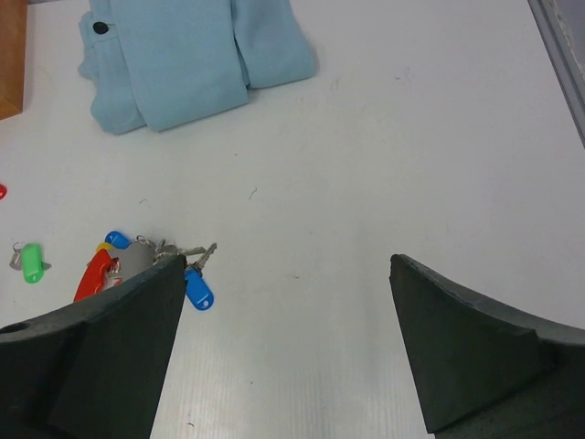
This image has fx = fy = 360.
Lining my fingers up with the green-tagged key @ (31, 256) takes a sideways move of 11.7in to the left.
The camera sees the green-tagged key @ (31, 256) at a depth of 15.9in.
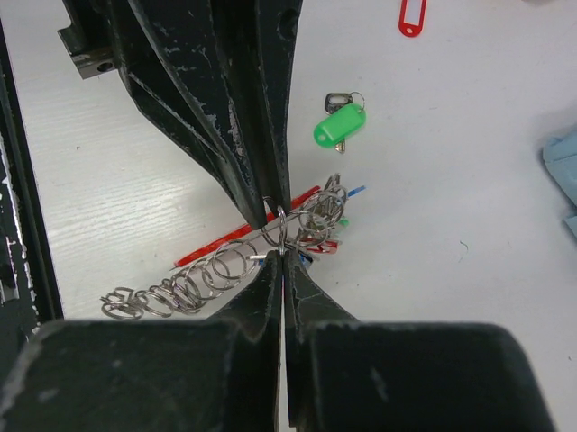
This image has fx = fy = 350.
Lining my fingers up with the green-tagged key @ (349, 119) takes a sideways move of 2.0in to the right.
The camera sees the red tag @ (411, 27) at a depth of 12.5in.
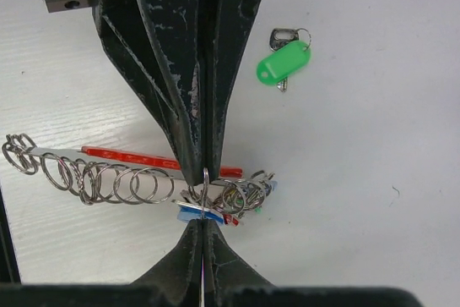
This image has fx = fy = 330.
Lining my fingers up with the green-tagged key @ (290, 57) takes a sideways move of 2.7in to the right.
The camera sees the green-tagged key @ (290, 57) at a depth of 10.3in.
